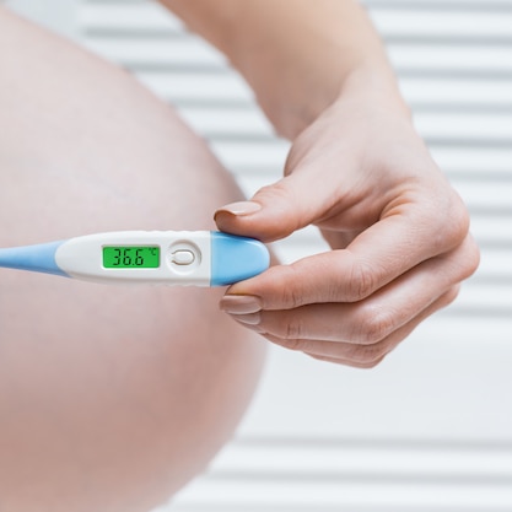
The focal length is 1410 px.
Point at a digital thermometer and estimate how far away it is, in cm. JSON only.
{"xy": [129, 258], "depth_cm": 50.5}
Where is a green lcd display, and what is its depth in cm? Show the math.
Location: (131, 257)
Endpoints: (103, 257), (159, 257)
Apparent size = 159 - 103 = 56 px
Actual size ~ 2.0 cm
Distance = focal length * actual size / apparent size = 1410 * 2.0 / 56 = 50.4 cm
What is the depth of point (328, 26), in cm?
64.7
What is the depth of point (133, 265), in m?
0.505
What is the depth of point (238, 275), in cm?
50.9
